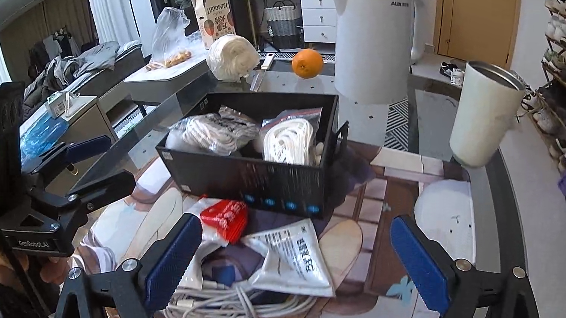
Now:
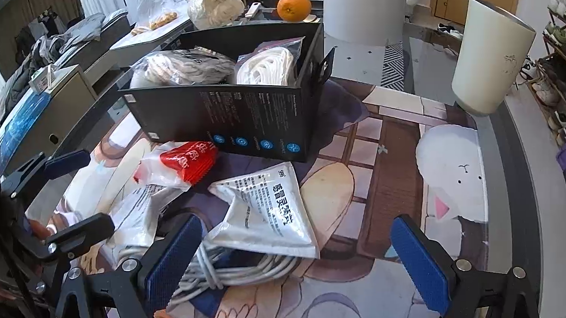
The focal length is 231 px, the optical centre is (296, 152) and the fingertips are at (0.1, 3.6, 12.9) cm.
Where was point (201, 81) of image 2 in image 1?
[234, 148]
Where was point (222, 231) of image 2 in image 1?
[260, 278]
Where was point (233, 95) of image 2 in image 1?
[267, 168]
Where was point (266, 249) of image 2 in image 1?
[293, 290]
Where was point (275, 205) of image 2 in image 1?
[299, 256]
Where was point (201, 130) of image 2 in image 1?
[234, 190]
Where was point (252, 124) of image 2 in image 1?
[281, 190]
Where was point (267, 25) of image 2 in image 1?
[288, 93]
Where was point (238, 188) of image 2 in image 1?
[267, 241]
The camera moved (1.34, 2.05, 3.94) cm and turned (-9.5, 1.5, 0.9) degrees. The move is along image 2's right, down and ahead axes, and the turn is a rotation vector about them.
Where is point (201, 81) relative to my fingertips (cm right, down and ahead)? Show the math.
Same point in image 1: (234, 148)
Lens distortion: too large to triangulate
Depth ≈ 17.1 cm
Right of the camera ≈ -7.8 cm
Down from the camera ≈ -5.8 cm
From the fingertips = (right, down, depth) - fingertips = (-7.8, -5.8, 17.1) - (0.1, 3.6, 12.9) = (-7.9, -9.4, 4.2) cm
Is that point where the fingertips would close? no
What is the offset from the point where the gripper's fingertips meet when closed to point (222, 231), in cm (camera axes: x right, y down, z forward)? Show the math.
Same point in image 1: (260, 278)
Lens distortion: large, but it has little effect on this depth
With the camera's turn undone = (260, 278) rotated by (9.5, -1.5, -0.9) degrees = (258, 233)
Parallax in x = 258 - 222 = 36 px
Pixels from centre = 258 - 296 = -38 px
Depth = (focal length * move right - pixels from centre * move ahead) / parallax = (231 * 1.34 - (-38) * 3.94) / 36 = (309.54 - (-149.72)) / 36 = 459.26 / 36 = 12.8 cm
Right of the camera ≈ -4.5 cm
Down from the camera ≈ 4.8 cm
From the fingertips = (right, down, depth) - fingertips = (-4.5, 4.8, 12.8) - (0.1, 3.6, 12.9) = (-4.6, 1.2, -0.1) cm
Is that point where the fingertips would close? maybe
